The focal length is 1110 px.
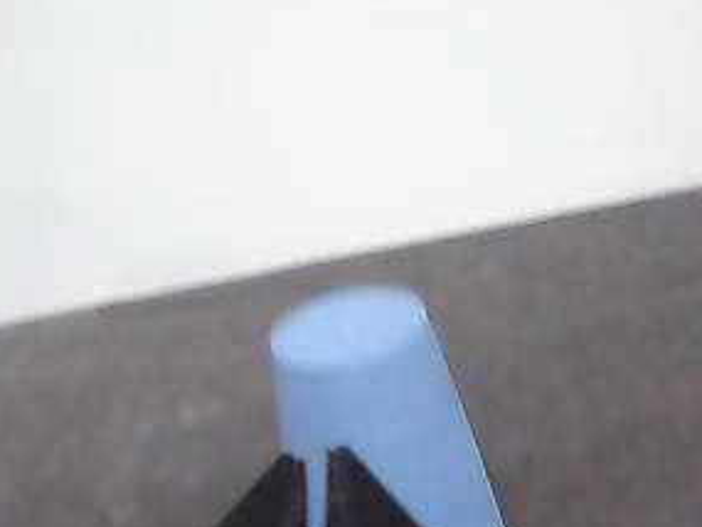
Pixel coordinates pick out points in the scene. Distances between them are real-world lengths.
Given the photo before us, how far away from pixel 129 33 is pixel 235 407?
0.273 m

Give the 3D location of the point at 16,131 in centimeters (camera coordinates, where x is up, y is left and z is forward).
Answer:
(8.9, 22.6, 74.3)

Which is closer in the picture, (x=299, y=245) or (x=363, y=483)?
(x=363, y=483)

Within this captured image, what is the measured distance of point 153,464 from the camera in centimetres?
55.4

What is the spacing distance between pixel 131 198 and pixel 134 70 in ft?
0.293

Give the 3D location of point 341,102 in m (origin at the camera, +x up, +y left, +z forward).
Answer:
(0.106, 0.006, 0.730)

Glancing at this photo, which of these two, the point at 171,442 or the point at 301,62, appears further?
the point at 301,62

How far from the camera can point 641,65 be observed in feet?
2.348

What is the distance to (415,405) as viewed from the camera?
373 mm

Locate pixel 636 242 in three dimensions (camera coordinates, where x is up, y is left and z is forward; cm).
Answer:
(1.3, -17.2, 67.8)

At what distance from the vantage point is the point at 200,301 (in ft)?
2.442

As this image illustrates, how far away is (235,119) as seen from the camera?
736 mm

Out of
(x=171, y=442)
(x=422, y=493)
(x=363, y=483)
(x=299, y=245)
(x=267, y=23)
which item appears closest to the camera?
(x=363, y=483)

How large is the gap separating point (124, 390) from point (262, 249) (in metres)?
0.168

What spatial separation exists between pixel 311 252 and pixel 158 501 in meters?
0.283

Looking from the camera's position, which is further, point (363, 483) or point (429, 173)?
point (429, 173)

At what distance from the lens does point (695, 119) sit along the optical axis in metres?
0.727

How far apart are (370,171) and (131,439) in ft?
0.851

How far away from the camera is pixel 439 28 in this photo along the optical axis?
711 millimetres

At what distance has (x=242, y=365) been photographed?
0.638m

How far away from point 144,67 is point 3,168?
123mm

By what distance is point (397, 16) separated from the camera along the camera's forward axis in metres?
0.708

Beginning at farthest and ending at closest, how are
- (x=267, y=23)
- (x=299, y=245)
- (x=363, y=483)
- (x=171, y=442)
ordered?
(x=299, y=245)
(x=267, y=23)
(x=171, y=442)
(x=363, y=483)
